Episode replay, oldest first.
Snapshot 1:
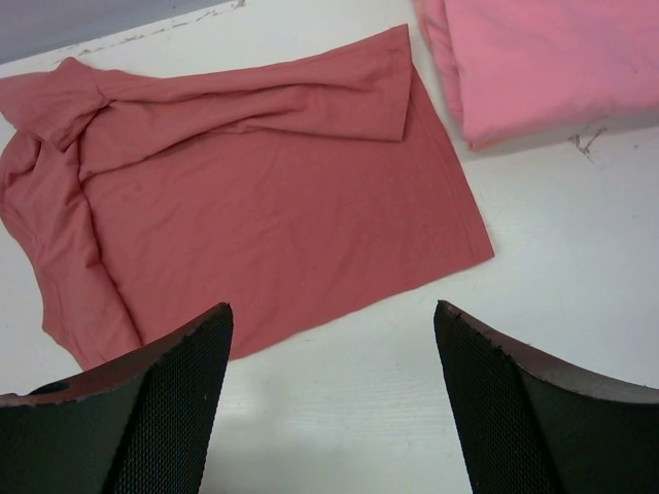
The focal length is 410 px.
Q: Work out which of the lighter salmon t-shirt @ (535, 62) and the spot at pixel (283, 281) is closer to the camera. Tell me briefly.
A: Looks like the lighter salmon t-shirt @ (535, 62).
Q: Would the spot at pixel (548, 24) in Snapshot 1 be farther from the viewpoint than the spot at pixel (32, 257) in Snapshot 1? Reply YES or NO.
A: NO
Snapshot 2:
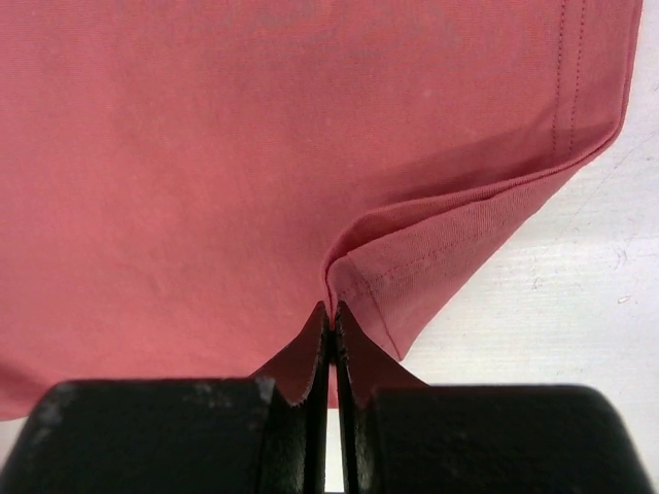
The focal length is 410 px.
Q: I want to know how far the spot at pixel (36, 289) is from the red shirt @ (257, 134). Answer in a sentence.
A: I get 15.6 centimeters.
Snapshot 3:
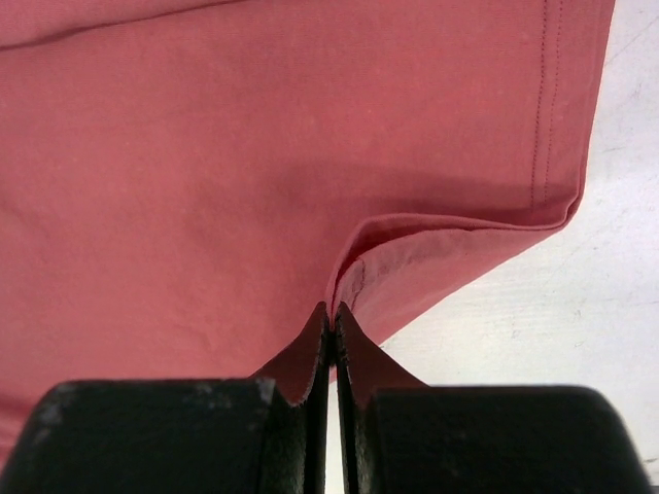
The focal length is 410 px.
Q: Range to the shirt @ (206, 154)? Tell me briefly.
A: Around 18.9 centimeters.
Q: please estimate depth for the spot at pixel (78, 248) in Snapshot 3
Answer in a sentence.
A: I'd estimate 21.4 centimeters.
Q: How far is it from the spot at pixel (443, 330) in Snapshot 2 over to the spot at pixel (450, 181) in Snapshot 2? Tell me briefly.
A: 7.7 centimeters or so.
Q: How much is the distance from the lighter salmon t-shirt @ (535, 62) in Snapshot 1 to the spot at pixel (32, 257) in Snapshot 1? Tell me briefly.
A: Roughly 62.7 centimeters in a straight line.
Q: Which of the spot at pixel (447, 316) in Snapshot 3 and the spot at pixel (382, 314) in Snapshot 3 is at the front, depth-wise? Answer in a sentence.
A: It looks like the spot at pixel (382, 314) in Snapshot 3 is nearer.
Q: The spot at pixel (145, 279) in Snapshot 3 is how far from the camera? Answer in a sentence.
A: It's about 22.4 centimeters away.
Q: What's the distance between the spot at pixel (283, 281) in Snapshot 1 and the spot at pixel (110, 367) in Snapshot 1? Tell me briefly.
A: Just about 36.4 centimeters.
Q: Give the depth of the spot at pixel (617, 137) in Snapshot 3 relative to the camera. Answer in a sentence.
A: Its depth is about 18.2 centimeters.
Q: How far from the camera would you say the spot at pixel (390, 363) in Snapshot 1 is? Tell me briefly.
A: Maybe 41.9 centimeters.
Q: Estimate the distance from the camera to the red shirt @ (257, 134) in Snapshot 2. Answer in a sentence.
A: Its depth is about 16.4 centimeters.
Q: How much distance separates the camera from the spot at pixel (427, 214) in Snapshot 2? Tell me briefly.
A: Somewhere near 16.6 centimeters.
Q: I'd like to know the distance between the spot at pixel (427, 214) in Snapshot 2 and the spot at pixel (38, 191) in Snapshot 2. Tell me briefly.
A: 17.8 centimeters
